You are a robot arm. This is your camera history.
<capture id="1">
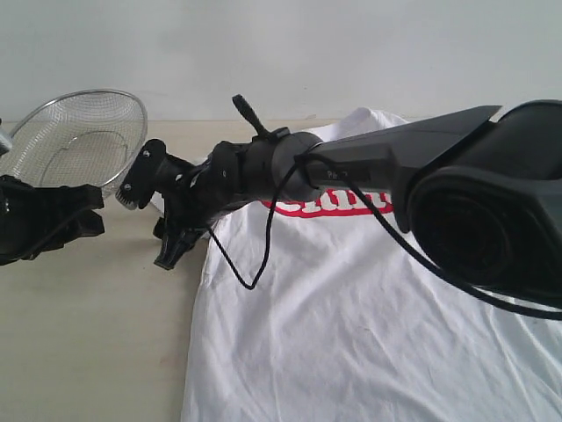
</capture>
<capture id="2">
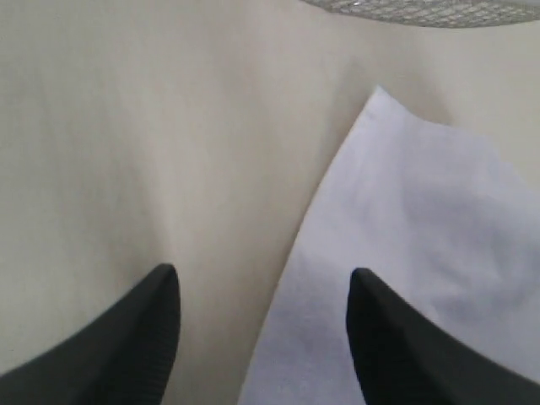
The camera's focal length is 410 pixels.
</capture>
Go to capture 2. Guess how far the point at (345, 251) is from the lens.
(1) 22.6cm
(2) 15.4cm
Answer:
2
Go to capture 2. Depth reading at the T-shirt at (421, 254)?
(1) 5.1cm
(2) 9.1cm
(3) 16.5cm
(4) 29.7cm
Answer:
3
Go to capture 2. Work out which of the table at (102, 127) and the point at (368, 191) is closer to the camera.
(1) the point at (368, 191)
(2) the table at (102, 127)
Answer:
2
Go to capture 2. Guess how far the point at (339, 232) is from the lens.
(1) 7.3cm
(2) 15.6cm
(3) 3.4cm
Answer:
2
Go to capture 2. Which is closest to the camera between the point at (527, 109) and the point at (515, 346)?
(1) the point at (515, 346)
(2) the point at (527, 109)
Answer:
1
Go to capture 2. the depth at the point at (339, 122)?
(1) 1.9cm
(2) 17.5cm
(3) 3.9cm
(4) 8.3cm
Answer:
2
